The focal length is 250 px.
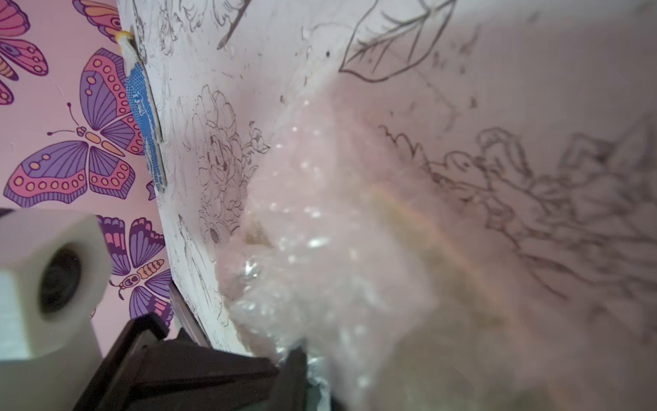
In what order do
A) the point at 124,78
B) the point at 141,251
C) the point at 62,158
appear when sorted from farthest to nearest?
the point at 141,251, the point at 124,78, the point at 62,158

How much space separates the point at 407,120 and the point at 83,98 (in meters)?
0.623

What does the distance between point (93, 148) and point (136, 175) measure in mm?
81

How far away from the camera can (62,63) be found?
41.7cm

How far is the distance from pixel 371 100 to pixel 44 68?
0.619 meters

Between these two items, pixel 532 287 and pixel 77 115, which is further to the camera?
pixel 77 115

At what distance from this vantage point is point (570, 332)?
0.060 m

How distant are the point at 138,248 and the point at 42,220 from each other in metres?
0.584

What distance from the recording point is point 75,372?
0.093 meters

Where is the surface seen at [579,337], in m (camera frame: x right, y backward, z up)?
(0.058, -0.059, -0.028)

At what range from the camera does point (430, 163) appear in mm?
77

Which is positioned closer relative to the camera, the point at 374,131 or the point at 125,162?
the point at 374,131

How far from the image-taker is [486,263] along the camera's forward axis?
0.229ft

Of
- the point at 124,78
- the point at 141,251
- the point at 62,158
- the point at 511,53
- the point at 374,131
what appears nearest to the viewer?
the point at 511,53

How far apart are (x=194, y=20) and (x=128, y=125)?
1.434 feet

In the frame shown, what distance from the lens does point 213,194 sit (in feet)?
0.749

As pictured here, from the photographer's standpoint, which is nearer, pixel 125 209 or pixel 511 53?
pixel 511 53

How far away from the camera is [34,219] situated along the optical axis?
2.73 inches

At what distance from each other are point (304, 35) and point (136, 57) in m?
0.380

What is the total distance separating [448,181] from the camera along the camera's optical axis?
7.4 cm

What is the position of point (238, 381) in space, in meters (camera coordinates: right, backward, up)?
(-0.037, -0.099, -0.067)

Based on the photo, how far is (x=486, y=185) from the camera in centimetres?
6.7

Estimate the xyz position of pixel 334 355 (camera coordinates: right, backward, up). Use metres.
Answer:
(0.002, -0.079, -0.045)
